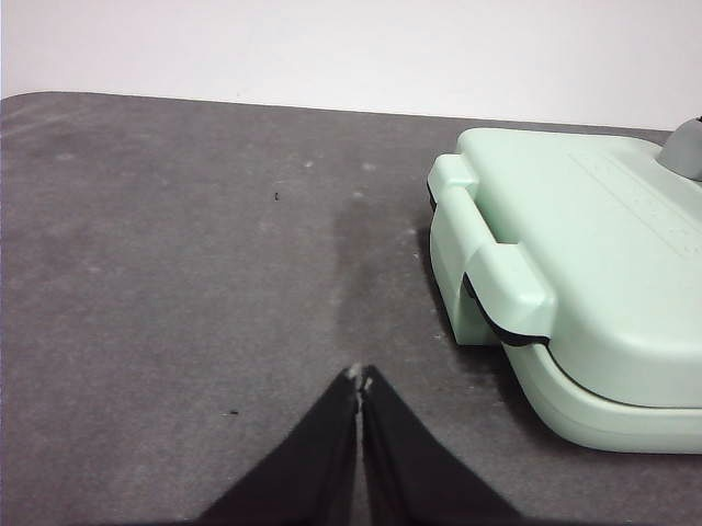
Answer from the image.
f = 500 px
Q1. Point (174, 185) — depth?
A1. approximately 447 mm

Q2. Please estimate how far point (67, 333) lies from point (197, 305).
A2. approximately 72 mm

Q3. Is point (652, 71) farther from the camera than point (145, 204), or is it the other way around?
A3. point (652, 71)

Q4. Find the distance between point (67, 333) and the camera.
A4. approximately 283 mm

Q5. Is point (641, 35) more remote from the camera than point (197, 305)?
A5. yes

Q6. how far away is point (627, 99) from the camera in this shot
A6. approximately 713 mm

